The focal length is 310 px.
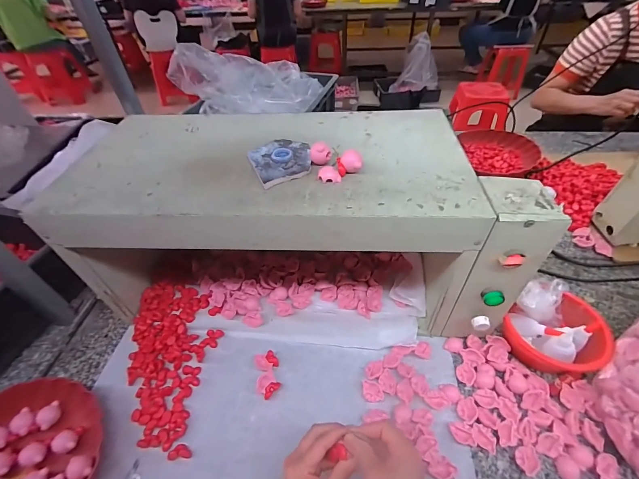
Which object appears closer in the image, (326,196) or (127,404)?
(326,196)

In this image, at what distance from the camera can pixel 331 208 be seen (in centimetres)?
37.3

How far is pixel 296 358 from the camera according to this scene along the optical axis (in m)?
0.531

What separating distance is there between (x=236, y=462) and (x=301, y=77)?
1010 mm

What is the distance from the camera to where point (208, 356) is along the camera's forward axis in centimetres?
54.7

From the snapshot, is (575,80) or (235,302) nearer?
(235,302)

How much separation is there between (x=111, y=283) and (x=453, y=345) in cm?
62.2

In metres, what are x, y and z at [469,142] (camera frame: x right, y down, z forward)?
(0.483, -0.314, 0.991)

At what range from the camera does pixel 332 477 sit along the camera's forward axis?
345 mm

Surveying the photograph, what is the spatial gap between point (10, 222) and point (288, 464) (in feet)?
2.300

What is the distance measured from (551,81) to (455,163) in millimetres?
999

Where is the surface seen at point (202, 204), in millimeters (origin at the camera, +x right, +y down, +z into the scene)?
(-152, -45, 397)

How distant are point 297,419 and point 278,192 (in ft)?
1.122

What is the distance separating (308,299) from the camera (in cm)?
59.7

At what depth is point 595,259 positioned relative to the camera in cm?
67.3

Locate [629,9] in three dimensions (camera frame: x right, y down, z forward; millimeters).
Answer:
(937, -695, 928)

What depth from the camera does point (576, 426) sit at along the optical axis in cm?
43.8

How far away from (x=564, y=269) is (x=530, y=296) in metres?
0.246

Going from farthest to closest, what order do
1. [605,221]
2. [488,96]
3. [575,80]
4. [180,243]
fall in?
[488,96]
[575,80]
[605,221]
[180,243]

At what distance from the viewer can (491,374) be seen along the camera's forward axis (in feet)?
1.614

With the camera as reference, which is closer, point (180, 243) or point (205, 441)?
point (180, 243)

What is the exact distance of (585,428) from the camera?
435 millimetres

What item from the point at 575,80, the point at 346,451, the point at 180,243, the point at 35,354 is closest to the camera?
the point at 346,451
